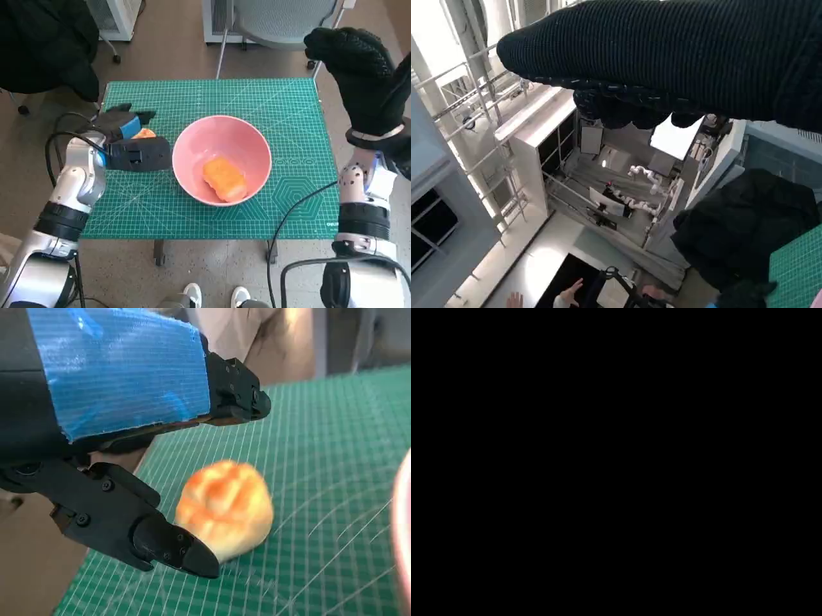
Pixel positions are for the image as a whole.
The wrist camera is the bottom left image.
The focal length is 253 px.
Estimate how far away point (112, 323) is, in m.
0.061
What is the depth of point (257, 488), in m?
0.186
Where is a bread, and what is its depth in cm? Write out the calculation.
Location: (225, 507)
Edge pixels: (192, 475), (264, 538)
Span in the image = √((264 − 192)² + (538 − 475)²) = 96 px
Physical span ≈ 7.3 cm
Distance from the camera = focal length × physical span ÷ span in the image = 253 × 7.3 ÷ 96 = 19.2 cm
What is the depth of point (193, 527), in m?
0.178
